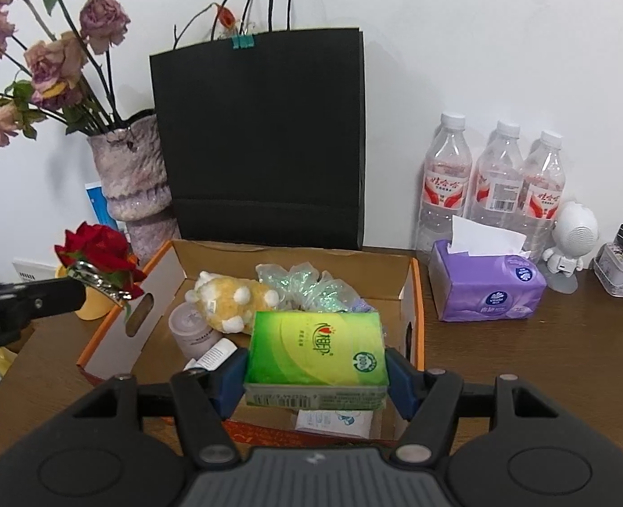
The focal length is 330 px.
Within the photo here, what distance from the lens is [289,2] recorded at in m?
0.35

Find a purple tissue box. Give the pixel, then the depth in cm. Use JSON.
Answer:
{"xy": [487, 284], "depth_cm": 35.0}

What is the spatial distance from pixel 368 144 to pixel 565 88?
0.31 metres

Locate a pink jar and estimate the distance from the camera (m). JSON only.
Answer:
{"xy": [193, 327], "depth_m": 0.338}

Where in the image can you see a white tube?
(215, 354)

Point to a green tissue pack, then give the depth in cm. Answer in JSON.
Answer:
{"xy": [316, 348], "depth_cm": 13.7}

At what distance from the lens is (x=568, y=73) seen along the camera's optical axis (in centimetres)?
30.8

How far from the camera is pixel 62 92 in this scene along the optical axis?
275mm

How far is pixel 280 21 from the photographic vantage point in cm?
37.1

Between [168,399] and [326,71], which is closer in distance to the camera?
[168,399]

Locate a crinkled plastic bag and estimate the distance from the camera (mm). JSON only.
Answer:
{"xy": [311, 287], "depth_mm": 380}

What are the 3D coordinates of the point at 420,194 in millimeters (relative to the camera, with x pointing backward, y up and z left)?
(-482, 90, -164)

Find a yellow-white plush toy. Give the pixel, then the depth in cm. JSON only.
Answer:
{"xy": [226, 298], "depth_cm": 31.3}

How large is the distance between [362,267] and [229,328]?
177mm

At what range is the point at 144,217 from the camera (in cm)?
46.4

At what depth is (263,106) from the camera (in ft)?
1.10

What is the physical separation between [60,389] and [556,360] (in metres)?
0.64

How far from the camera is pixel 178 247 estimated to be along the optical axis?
1.464ft

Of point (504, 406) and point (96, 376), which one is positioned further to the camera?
point (96, 376)

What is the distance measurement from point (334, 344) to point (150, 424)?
0.27 m

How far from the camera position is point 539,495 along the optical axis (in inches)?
1.36

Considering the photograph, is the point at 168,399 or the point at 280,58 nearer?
the point at 168,399

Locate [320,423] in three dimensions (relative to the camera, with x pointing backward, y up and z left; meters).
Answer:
(-0.247, -0.138, -0.007)
